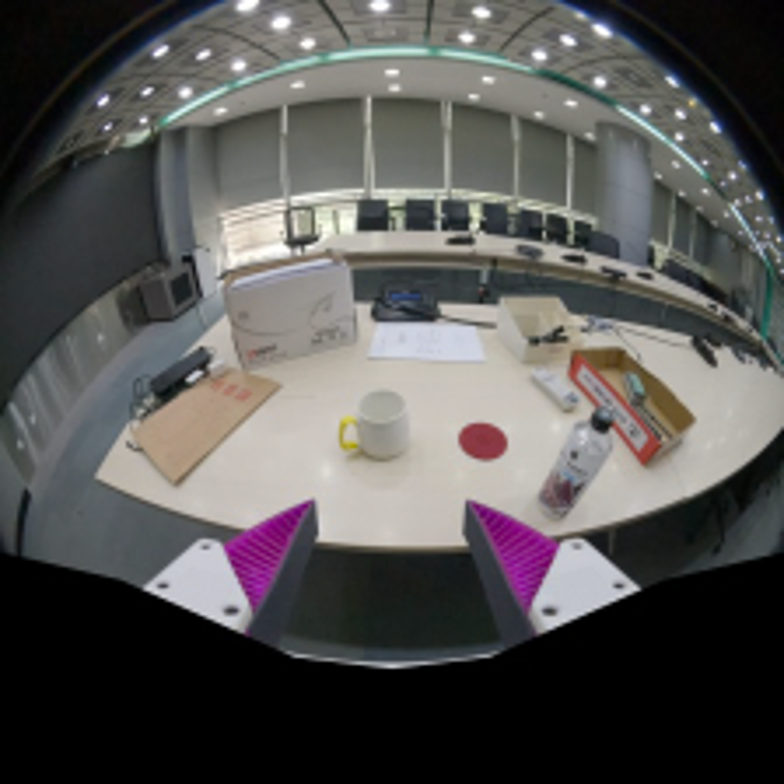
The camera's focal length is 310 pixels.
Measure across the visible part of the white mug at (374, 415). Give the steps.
Actual size ~ 10.7 cm
Edge pixels: (374, 393), (374, 456)
Apparent size = 456 - 393 = 63 px
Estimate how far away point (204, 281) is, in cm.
365.2
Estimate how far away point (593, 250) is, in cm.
288.7
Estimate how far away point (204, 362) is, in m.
0.724
